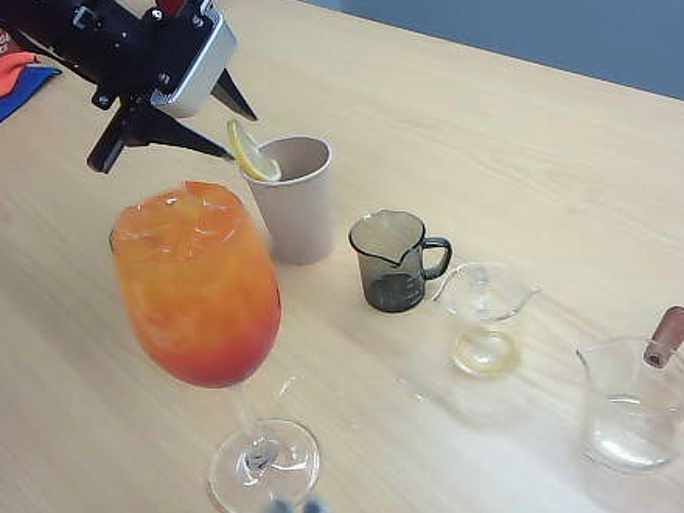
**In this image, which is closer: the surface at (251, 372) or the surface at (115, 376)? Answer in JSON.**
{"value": "surface at (251, 372)"}

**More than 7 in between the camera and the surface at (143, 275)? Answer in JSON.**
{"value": true}

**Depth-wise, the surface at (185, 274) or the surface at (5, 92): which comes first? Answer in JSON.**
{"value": "surface at (185, 274)"}

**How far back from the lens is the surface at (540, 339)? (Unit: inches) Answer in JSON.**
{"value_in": 20.4}

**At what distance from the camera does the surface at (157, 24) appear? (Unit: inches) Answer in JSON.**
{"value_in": 20.6}

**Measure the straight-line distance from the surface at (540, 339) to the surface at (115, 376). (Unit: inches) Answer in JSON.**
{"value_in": 12.7}

